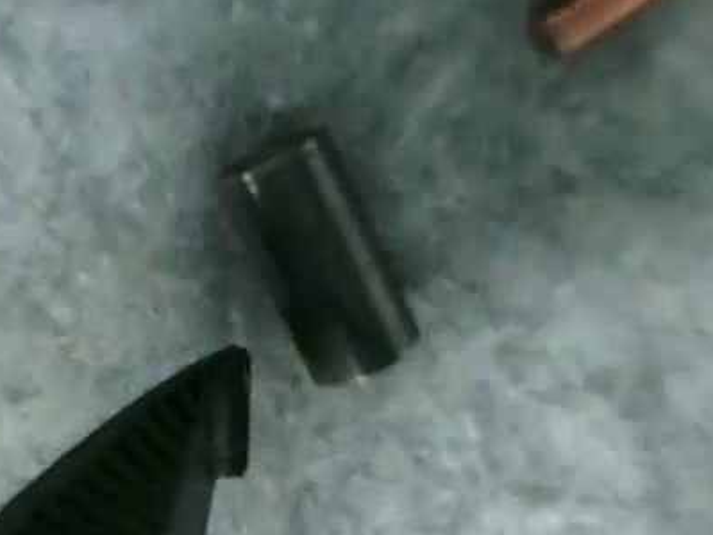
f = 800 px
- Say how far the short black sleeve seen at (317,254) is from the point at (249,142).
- 0.8 inches
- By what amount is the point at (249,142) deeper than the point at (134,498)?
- 1.0 inches
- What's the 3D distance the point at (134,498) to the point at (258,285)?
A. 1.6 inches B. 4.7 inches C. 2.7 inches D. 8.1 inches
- A. 1.6 inches
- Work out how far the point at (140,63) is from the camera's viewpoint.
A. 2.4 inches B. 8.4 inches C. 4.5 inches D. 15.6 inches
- C. 4.5 inches
